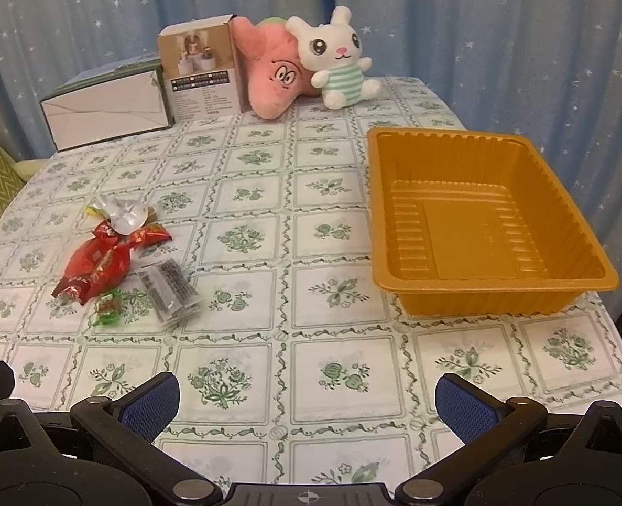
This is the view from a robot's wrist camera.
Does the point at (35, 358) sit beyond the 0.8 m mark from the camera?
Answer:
No.
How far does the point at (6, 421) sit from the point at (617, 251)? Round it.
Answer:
roughly 1.39 m
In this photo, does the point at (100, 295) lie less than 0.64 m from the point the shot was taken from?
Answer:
Yes.
